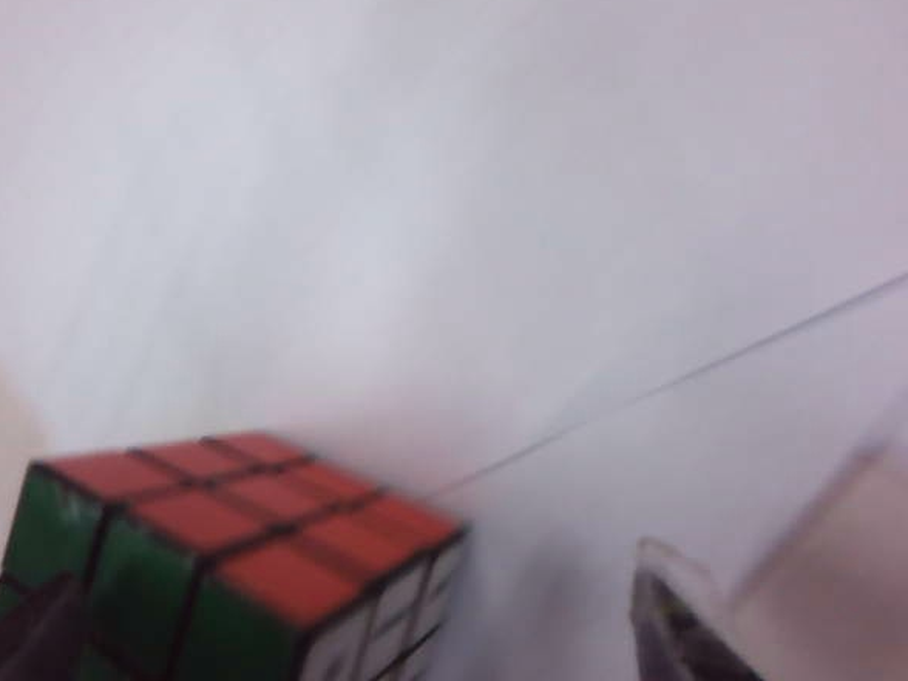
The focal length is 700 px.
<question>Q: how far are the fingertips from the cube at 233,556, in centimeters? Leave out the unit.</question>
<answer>1.8</answer>
